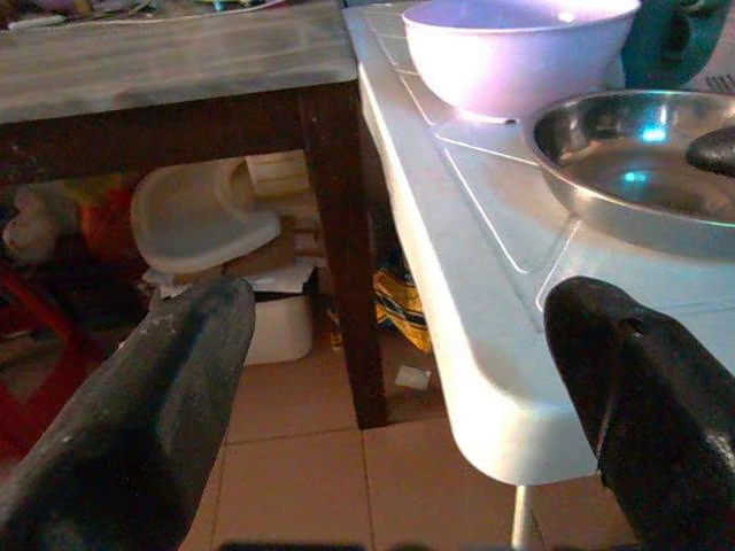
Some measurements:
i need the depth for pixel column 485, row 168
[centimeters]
approximately 27.0 centimeters

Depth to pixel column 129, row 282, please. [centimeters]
approximately 105.9 centimeters

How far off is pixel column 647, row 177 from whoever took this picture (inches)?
approximately 9.8 inches

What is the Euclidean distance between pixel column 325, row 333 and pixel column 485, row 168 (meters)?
approximately 0.817 meters

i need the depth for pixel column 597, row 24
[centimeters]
approximately 24.8 centimeters

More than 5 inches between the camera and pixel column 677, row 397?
no

